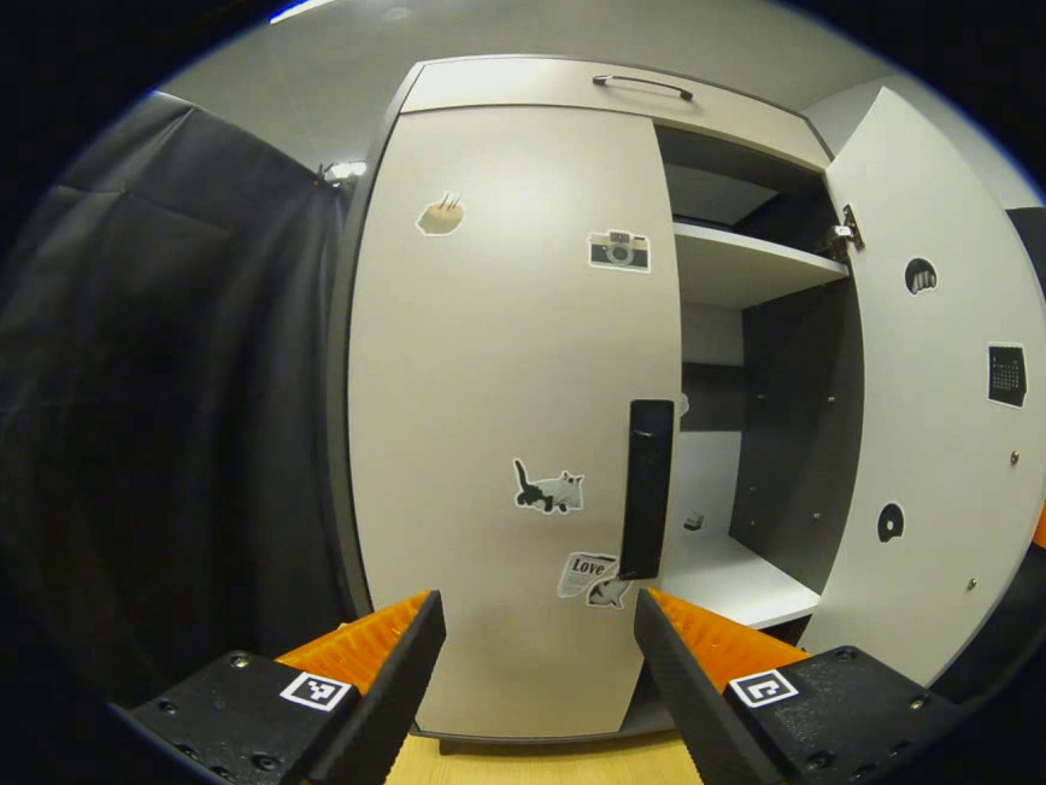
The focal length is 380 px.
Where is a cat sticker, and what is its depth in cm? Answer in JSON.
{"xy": [552, 496], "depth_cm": 27.4}
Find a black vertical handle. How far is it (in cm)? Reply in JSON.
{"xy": [653, 414], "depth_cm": 23.6}
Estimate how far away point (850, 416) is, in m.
0.34
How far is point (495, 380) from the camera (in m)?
0.26
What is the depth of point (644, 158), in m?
0.26
